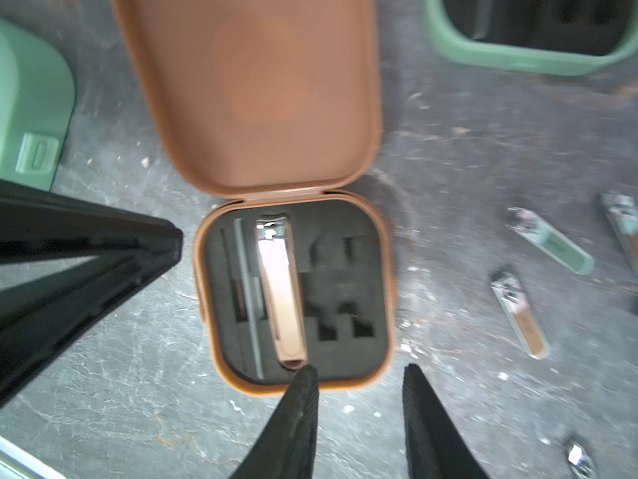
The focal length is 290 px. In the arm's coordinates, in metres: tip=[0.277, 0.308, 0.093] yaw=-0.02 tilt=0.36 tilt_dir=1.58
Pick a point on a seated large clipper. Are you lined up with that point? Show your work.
Seated large clipper: pixel (275, 246)
Going straight down, the gripper lands at: (365, 300)
Offset right in the picture ≈ -0.053 m
Offset up in the picture ≈ 0.032 m
Picture right, in the arm's axes = (cos(yaw), sin(yaw)) = (cos(-0.02), sin(-0.02)) = (1.000, -0.020)
Picture up, in the arm's axes = (-sin(yaw), cos(yaw)) = (0.020, 1.000)
Move = offset right * picture right + offset up * picture up = -0.053 * (1.000, -0.020) + 0.032 * (0.020, 1.000) = (-0.052, 0.033) m
Target = tip + move = (0.277, 0.308) + (-0.052, 0.033) = (0.225, 0.341) m
Distance to move = sqrt((-0.052)^2 + 0.033^2) = 0.062 m
Lined up (within 0.02 m)? 0.062 >= 0.02, so no
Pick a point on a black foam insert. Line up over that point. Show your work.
Black foam insert: pixel (335, 235)
Going straight down, the gripper lands at: (365, 300)
Offset right in the picture ≈ -0.018 m
Offset up in the picture ≈ 0.038 m
Picture right, in the arm's axes = (cos(yaw), sin(yaw)) = (cos(-0.02), sin(-0.02)) = (1.000, -0.020)
Picture up, in the arm's axes = (-sin(yaw), cos(yaw)) = (0.020, 1.000)
Move = offset right * picture right + offset up * picture up = -0.018 * (1.000, -0.020) + 0.038 * (0.020, 1.000) = (-0.017, 0.038) m
Target = tip + move = (0.277, 0.308) + (-0.017, 0.038) = (0.260, 0.346) m
Distance to move = sqrt((-0.017)^2 + 0.038^2) = 0.042 m
Lined up before moving (within 0.02 m)? 0.042 >= 0.02, so no
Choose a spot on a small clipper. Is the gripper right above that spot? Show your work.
Small clipper: pixel (527, 224)
Going straight down, the gripper lands at: (365, 300)
Offset right in the picture ≈ 0.092 m
Offset up in the picture ≈ 0.046 m
Picture right, in the arm's axes = (cos(yaw), sin(yaw)) = (cos(-0.02), sin(-0.02)) = (1.000, -0.020)
Picture up, in the arm's axes = (-sin(yaw), cos(yaw)) = (0.020, 1.000)
Move = offset right * picture right + offset up * picture up = 0.092 * (1.000, -0.020) + 0.046 * (0.020, 1.000) = (0.093, 0.044) m
Target = tip + move = (0.277, 0.308) + (0.093, 0.044) = (0.370, 0.352) m
Distance to move = sqrt(0.093^2 + 0.044^2) = 0.103 m
Lined up (within 0.02 m)? 0.103 >= 0.02, so no
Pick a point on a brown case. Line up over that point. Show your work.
Brown case: pixel (253, 54)
Going straight down, the gripper lands at: (365, 300)
Offset right in the picture ≈ -0.062 m
Offset up in the picture ≈ 0.129 m
Picture right, in the arm's axes = (cos(yaw), sin(yaw)) = (cos(-0.02), sin(-0.02)) = (1.000, -0.020)
Picture up, in the arm's axes = (-sin(yaw), cos(yaw)) = (0.020, 1.000)
Move = offset right * picture right + offset up * picture up = -0.062 * (1.000, -0.020) + 0.129 * (0.020, 1.000) = (-0.059, 0.130) m
Target = tip + move = (0.277, 0.308) + (-0.059, 0.130) = (0.218, 0.438) m
Distance to move = sqrt((-0.059)^2 + 0.130^2) = 0.143 m
Lined up before moving (within 0.02 m)? 0.143 >= 0.02, so no
